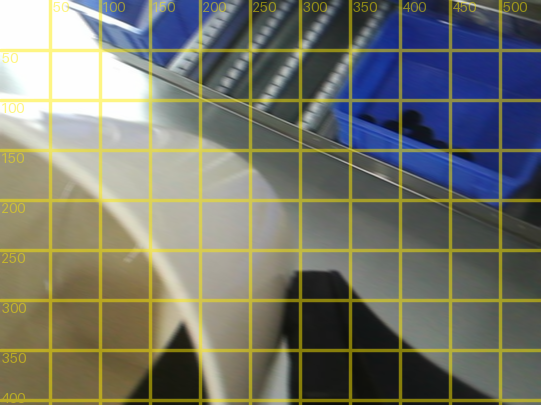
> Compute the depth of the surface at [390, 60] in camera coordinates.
117.7 cm
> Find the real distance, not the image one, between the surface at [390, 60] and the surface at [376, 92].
9.2 cm
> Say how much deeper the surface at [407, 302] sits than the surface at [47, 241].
88.7 cm
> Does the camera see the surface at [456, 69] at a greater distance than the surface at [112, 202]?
yes
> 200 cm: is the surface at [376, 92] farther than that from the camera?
no
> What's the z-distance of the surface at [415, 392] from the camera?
6.6 cm
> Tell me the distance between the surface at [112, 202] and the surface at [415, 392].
5.9 cm
